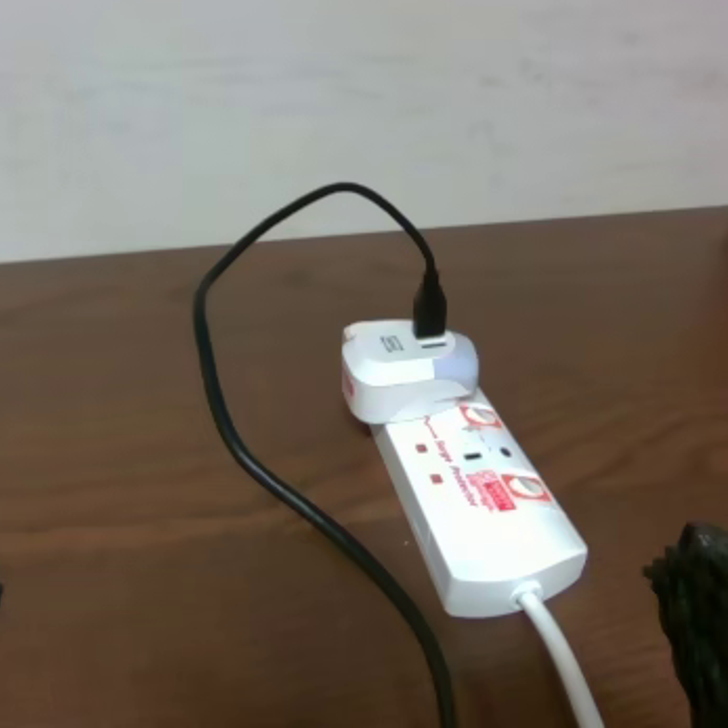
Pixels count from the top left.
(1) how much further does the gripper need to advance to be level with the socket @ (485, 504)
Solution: 16.9 cm
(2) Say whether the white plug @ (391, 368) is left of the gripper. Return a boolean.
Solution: False
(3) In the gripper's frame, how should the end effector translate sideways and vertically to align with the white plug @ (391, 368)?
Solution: Right: 3.9 cm, then down: 8.0 cm
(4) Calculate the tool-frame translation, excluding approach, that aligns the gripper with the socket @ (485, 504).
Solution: Right: 7.5 cm, then down: 11.3 cm
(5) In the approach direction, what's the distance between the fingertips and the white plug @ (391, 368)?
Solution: 23.5 cm
